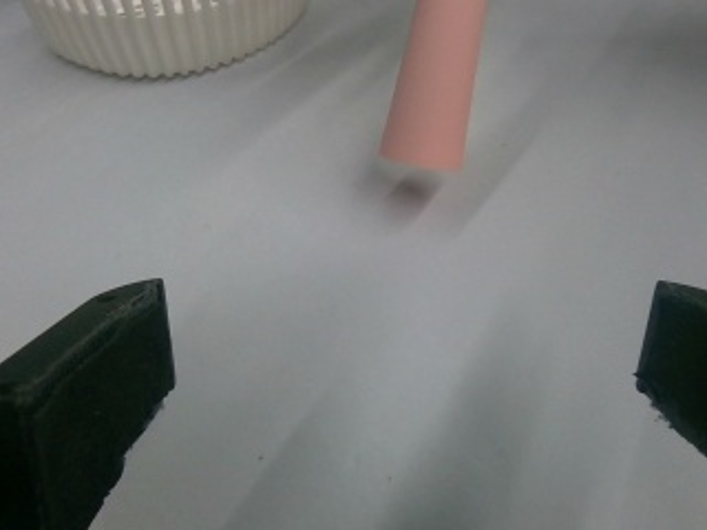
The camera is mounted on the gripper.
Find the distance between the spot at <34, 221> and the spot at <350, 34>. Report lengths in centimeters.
18.4
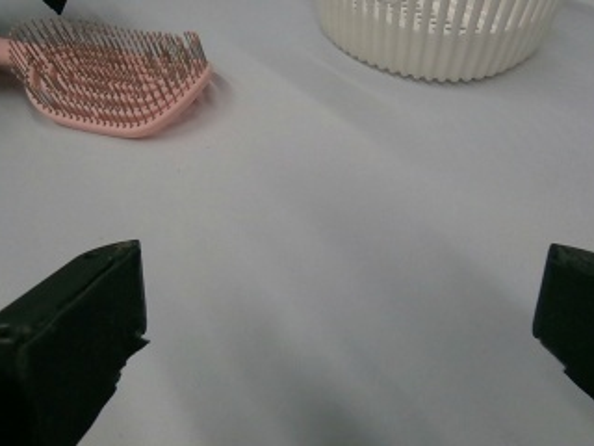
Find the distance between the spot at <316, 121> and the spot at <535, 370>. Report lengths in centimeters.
15.6
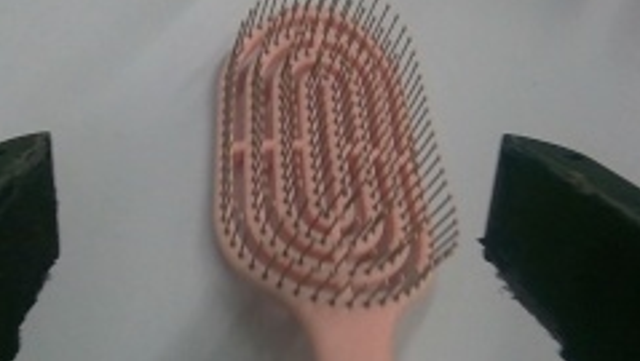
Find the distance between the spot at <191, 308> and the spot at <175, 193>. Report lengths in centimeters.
3.9
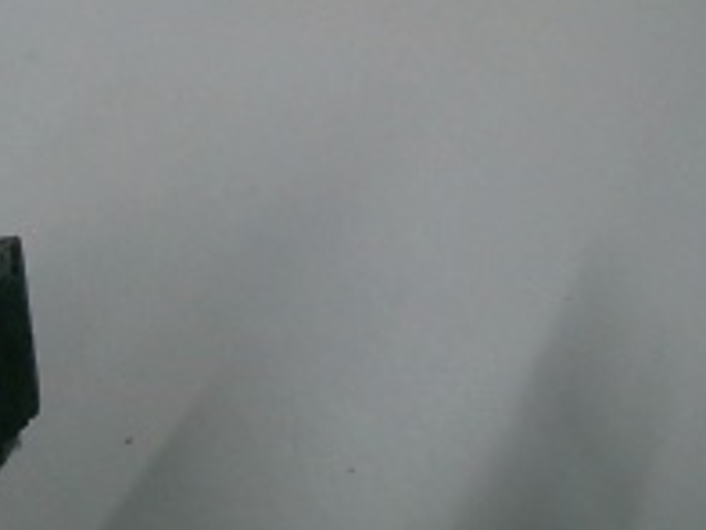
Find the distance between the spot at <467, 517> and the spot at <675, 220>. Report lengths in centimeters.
7.5
